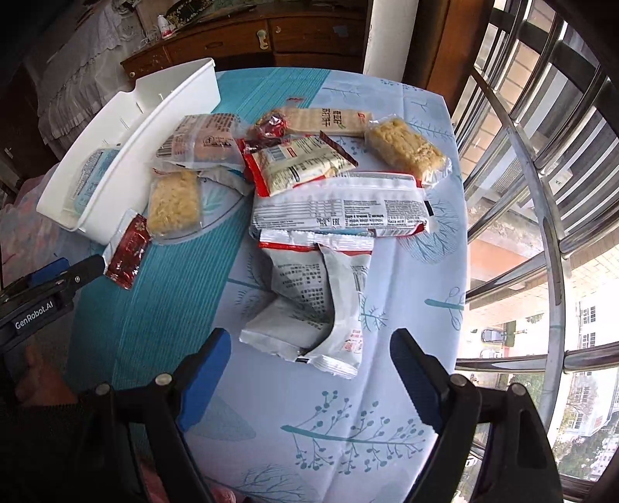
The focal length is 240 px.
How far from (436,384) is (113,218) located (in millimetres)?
304

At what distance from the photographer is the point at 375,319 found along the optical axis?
0.195 metres

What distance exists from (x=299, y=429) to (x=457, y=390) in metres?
0.155

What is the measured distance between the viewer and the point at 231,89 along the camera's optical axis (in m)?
0.323

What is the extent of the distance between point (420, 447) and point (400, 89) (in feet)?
1.661

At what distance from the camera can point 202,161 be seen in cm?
19.6

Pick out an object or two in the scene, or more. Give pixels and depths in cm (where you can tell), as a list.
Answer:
- pale tree-print cloth [348,433]: 16.4 cm
- metal window railing [542,232]

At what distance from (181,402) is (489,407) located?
10.5 cm

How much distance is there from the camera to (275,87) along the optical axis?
0.315m

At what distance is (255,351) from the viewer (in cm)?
19.0

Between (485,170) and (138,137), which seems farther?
(485,170)

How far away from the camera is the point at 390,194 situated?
18.7 cm

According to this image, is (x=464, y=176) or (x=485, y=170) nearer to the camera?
(x=485, y=170)

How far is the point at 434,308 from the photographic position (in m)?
0.195

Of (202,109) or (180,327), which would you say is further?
(202,109)

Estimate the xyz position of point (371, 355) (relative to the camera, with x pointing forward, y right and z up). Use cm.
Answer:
(18.5, 5.1, -7.5)

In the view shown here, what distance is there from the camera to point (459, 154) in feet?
1.418

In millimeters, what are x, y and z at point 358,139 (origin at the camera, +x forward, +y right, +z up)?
(262, 60, 160)
